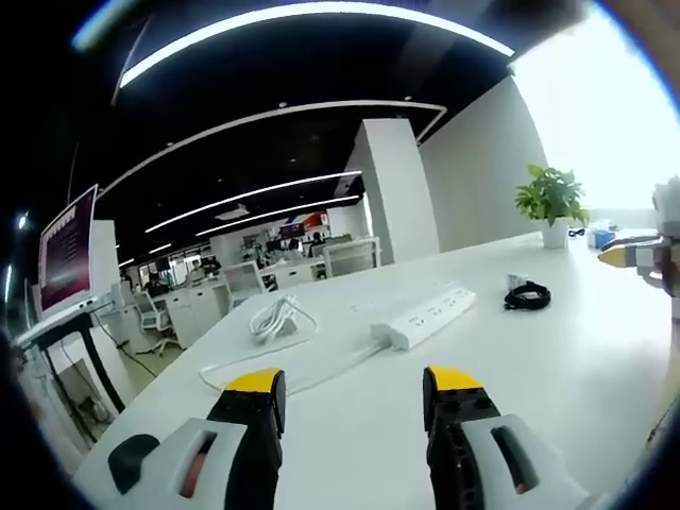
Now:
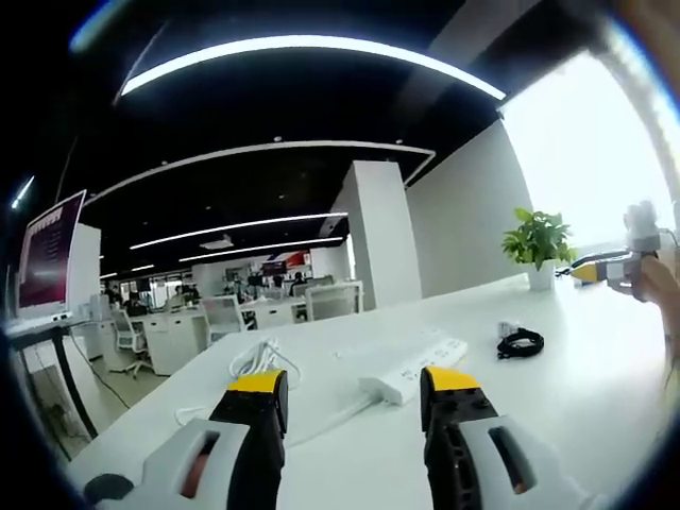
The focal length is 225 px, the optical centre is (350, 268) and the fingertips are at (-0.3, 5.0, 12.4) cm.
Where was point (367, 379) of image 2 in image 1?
[377, 325]
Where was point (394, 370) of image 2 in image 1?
[403, 316]
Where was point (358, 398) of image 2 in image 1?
[369, 344]
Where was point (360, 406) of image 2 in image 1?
[370, 351]
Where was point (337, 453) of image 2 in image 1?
[345, 394]
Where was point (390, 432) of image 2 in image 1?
[397, 376]
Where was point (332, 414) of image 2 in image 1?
[343, 359]
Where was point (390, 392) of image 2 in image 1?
[398, 337]
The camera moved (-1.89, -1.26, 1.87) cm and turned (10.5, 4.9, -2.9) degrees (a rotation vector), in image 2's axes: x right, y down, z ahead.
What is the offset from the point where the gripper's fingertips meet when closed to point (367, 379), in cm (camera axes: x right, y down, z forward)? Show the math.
Match in image 1: (377, 325)
Lens distortion: too large to triangulate
Estimated depth: about 30.7 cm
Right of the camera: about 2.5 cm
Down from the camera: about 16.7 cm
Offset = (right, down, depth) - fingertips = (2.5, 16.7, 30.7) - (-0.3, 5.0, 12.4) = (2.8, 11.7, 18.3) cm
Between the fingers? no
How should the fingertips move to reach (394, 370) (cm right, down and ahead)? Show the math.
Match in image 1: (403, 316)
Lens distortion: too large to triangulate
Estimated depth: about 31.3 cm
Right of the camera: about 6.8 cm
Down from the camera: about 15.5 cm
Offset = (right, down, depth) - fingertips = (6.8, 15.5, 31.3) - (-0.3, 5.0, 12.4) = (7.1, 10.5, 18.9) cm
Between the fingers? no
